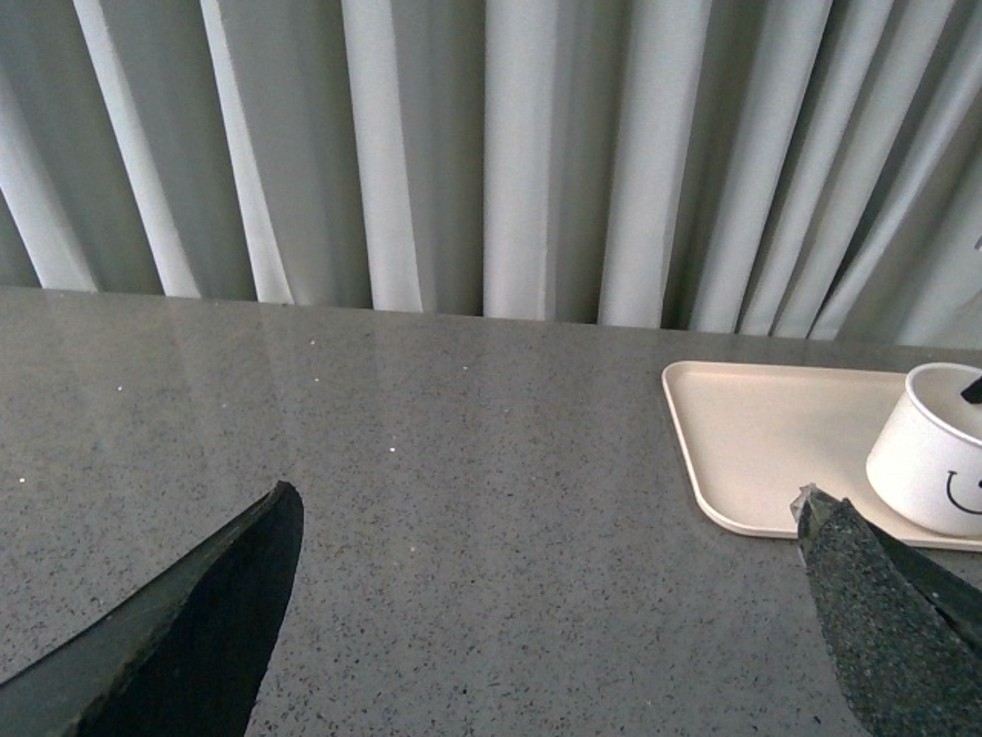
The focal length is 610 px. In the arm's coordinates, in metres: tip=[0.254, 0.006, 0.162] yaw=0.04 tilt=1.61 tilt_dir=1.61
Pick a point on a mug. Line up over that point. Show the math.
Mug: at (936, 452)
Where the gripper would land: below the picture
Error right in the picture ≈ 0.288 m
Error up in the picture ≈ 0.246 m
Picture right, in the arm's axes = (cos(yaw), sin(yaw)) = (cos(0.04), sin(0.04)) = (0.999, 0.040)
Picture up, in the arm's axes = (-sin(yaw), cos(yaw)) = (-0.040, 0.999)
Move = error right · picture right + error up · picture up = 0.288 · (0.999, 0.040) + 0.246 · (-0.040, 0.999) = (0.278, 0.257) m
Target = tip + move = (0.254, 0.006) + (0.278, 0.257) = (0.532, 0.263) m
Distance to move = √(0.278² + 0.257²) = 0.379 m
Lined up to begin with (within 0.02 m)? 0.379 ≥ 0.02, so no
